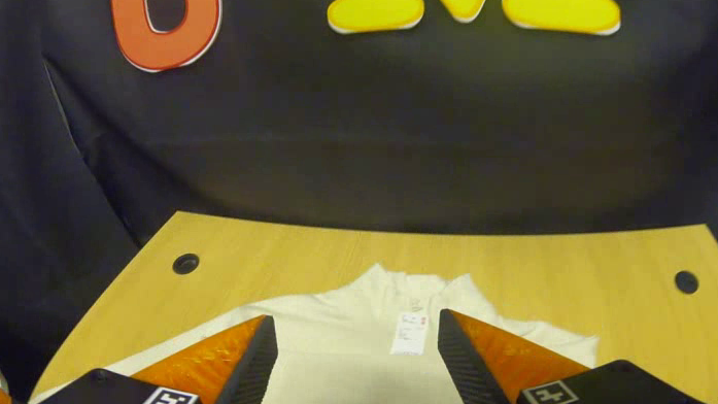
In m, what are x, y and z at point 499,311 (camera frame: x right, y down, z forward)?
(0.189, 0.173, 0.402)

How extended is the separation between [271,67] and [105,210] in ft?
2.23

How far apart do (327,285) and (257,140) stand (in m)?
0.28

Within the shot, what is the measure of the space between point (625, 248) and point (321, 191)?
0.56 metres

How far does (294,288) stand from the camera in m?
0.48

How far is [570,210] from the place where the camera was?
0.47m

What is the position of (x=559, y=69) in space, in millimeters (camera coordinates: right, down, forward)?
(249, -178, 322)

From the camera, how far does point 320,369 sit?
0.35 meters

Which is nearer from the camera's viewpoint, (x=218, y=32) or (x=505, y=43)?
(x=505, y=43)

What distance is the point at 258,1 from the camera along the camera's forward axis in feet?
1.15

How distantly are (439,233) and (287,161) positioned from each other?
0.29 m

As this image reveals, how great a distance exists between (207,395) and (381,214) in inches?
19.05

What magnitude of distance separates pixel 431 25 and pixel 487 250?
389 mm

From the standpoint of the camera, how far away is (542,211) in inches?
18.84

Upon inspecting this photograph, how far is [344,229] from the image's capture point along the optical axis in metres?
0.60

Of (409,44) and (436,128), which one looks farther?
(436,128)

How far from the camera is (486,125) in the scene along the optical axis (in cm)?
40.2

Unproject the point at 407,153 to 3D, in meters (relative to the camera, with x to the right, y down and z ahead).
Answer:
(0.069, -0.078, 0.461)

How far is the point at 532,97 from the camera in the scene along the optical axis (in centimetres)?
35.8

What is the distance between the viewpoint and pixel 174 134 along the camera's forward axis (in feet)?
1.79

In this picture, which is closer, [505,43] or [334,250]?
[505,43]

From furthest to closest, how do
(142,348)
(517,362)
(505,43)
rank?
1. (142,348)
2. (505,43)
3. (517,362)

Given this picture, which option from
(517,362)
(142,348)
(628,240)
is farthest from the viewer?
(628,240)
